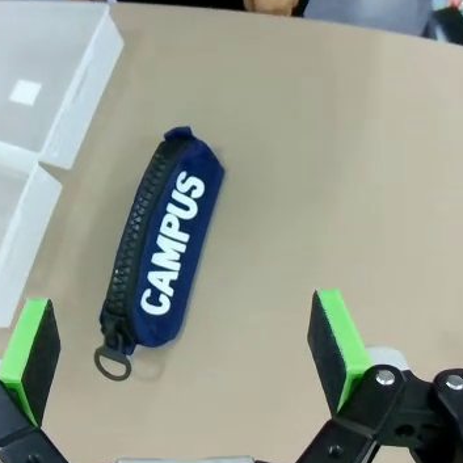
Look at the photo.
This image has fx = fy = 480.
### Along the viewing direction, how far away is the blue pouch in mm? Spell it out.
Four hundred seventy-four millimetres.

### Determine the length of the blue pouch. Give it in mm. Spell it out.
Two hundred fifty-one millimetres.

